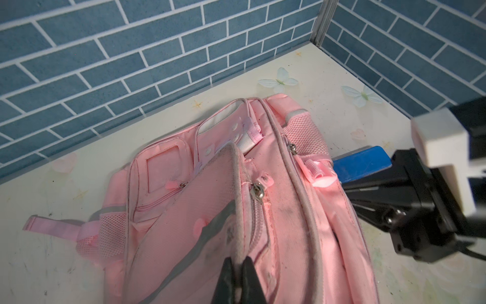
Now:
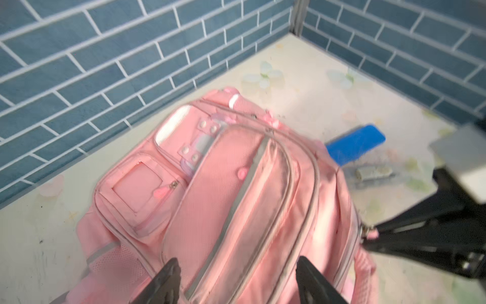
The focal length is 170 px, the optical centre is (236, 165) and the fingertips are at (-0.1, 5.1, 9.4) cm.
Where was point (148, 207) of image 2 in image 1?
[157, 194]
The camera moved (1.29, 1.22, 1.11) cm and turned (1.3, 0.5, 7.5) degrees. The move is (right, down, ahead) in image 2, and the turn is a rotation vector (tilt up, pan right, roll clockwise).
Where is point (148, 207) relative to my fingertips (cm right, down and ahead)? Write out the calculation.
Match in image 1: (157, 194)
Lens distortion: small, but non-square pixels can throw off triangulation
Depth by eye: about 30.4 cm
Right of the camera: about -15.6 cm
Down from the camera: about 6.8 cm
Offset = (right, down, depth) - fingertips = (-15.6, 6.8, 30.4) - (-0.1, 5.1, 9.4) = (-15.5, 1.7, 21.0) cm
Between the fingers? no
